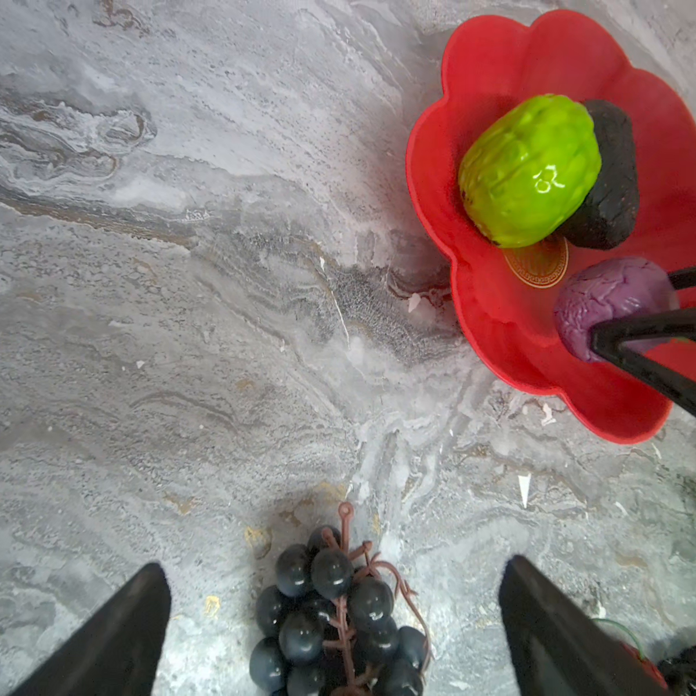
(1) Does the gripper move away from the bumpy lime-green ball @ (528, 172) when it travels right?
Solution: No.
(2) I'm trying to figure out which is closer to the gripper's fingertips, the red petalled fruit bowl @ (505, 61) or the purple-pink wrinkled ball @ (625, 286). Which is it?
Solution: The purple-pink wrinkled ball.
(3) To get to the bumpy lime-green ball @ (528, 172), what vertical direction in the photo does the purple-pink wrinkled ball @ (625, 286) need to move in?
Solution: Up.
